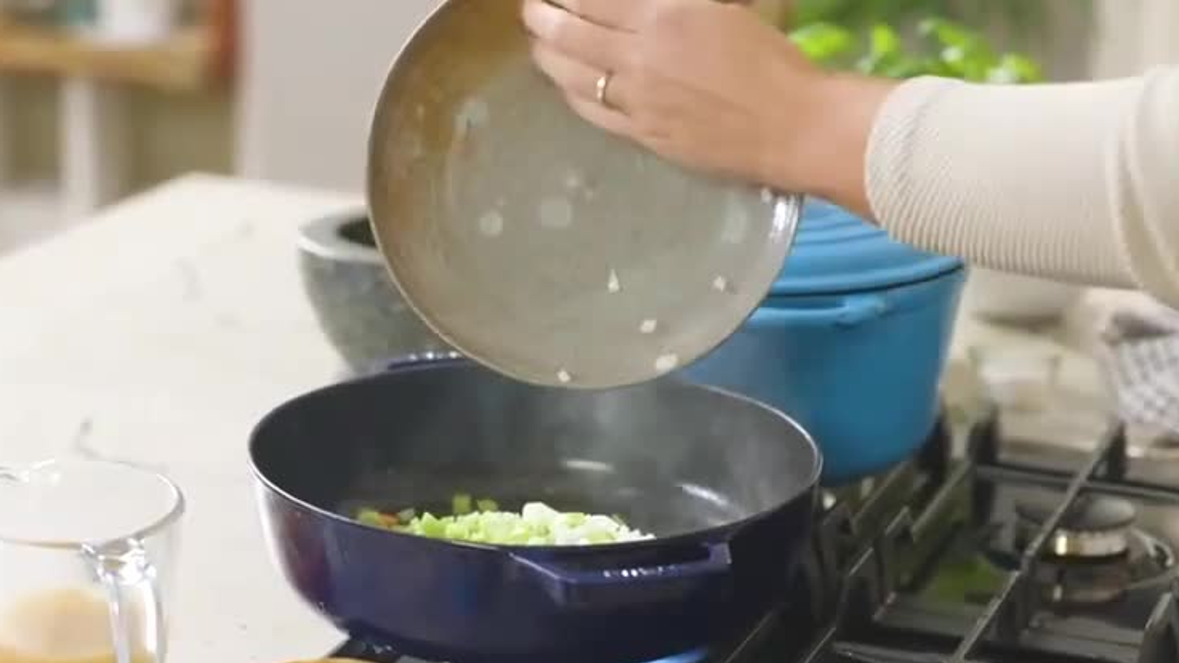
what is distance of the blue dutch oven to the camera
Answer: 1.75 meters
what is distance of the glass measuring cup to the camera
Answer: 1.52 meters
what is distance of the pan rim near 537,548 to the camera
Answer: 1.46 meters
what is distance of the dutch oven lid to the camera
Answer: 1.76 meters
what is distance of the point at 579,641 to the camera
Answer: 1.48 meters
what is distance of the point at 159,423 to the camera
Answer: 1.92 meters
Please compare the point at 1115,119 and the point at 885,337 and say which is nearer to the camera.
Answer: The point at 1115,119
